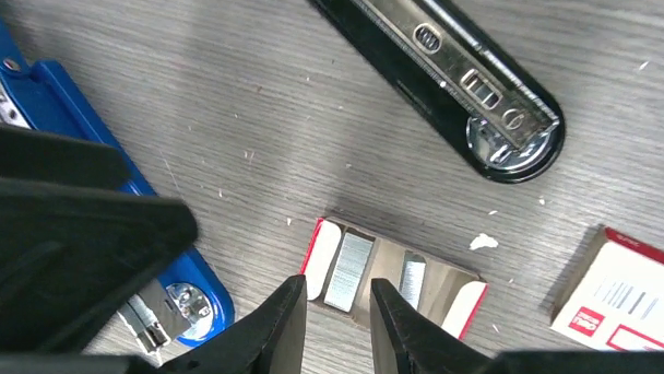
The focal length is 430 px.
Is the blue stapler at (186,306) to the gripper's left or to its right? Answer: Left.
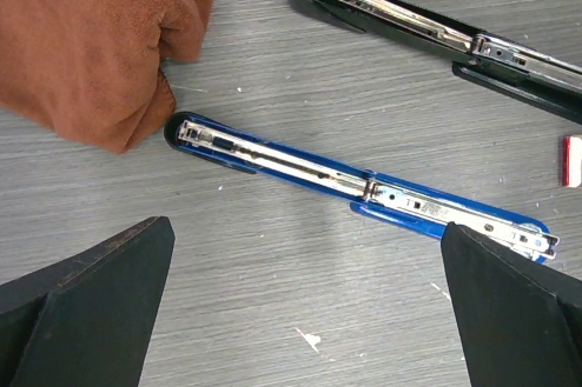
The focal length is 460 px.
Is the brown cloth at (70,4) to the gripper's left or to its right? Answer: Left.
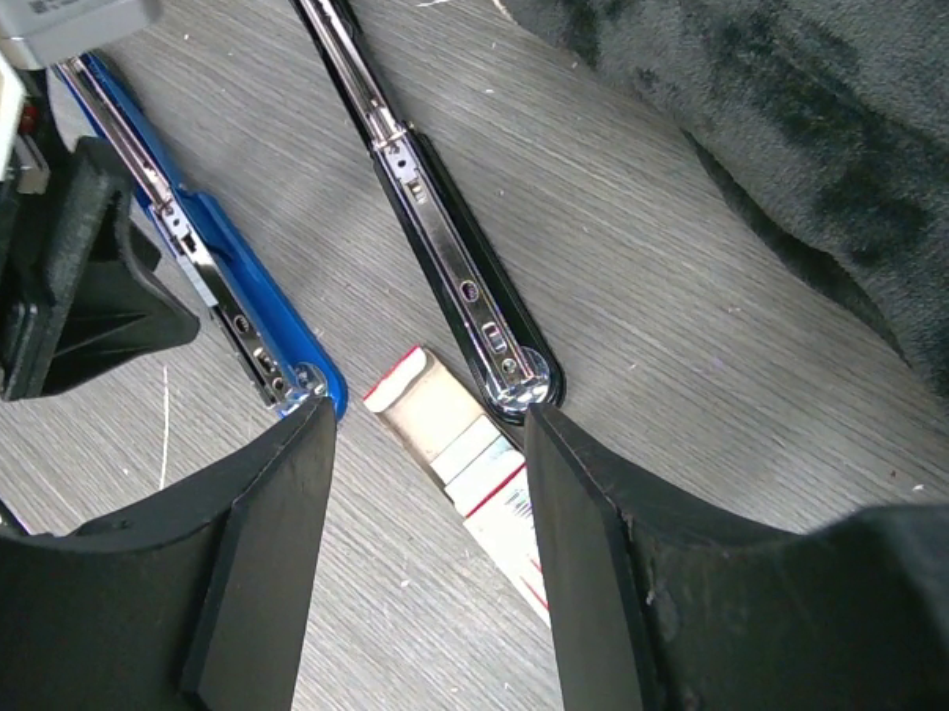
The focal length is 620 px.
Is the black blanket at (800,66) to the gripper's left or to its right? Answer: Right.
